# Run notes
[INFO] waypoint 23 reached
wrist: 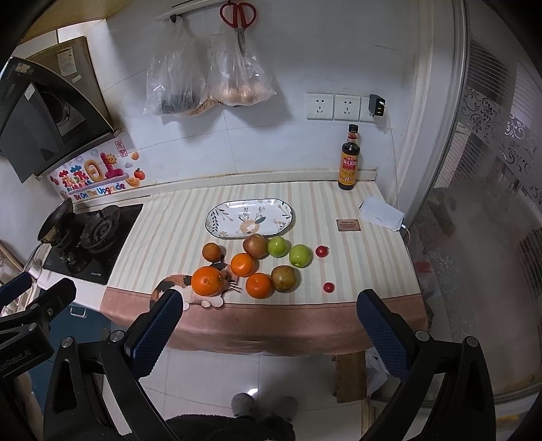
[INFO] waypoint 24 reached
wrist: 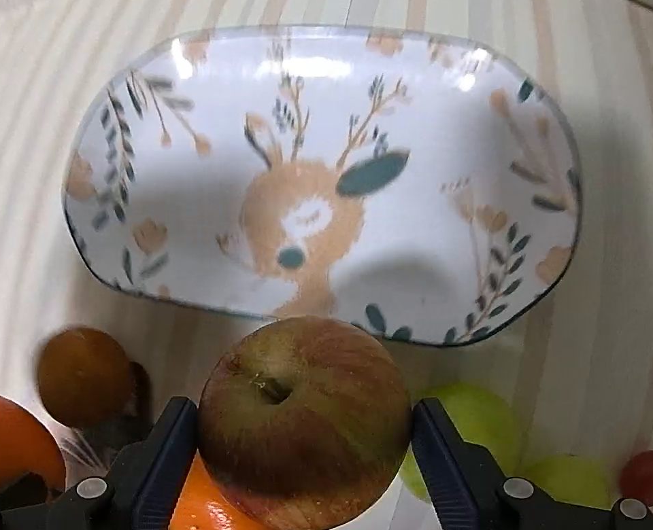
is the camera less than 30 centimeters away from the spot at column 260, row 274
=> Yes
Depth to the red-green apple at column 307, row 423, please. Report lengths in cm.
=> 8.8 centimeters
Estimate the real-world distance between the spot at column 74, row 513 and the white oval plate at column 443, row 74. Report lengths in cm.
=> 23.5 centimeters
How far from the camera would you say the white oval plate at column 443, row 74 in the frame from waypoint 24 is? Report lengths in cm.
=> 20.3 centimeters
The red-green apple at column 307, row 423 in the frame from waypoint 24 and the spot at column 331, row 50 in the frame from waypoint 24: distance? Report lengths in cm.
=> 20.9 centimeters
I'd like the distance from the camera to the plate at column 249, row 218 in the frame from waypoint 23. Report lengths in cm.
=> 66.7 centimeters
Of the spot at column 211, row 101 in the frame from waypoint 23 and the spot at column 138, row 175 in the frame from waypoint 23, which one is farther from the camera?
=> The spot at column 138, row 175 in the frame from waypoint 23
